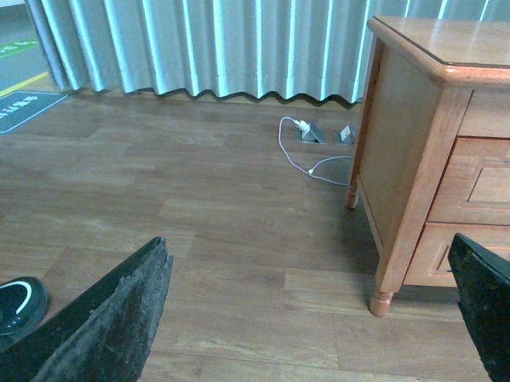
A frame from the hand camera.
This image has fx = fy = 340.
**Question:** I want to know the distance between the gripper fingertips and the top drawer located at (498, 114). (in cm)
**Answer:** 44.2 cm.

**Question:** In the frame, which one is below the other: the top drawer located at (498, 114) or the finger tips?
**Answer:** The finger tips.

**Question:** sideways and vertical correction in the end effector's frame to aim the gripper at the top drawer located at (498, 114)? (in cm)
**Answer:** Right 27.9 cm / down 7.2 cm.

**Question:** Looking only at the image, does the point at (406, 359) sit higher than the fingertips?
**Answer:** No.

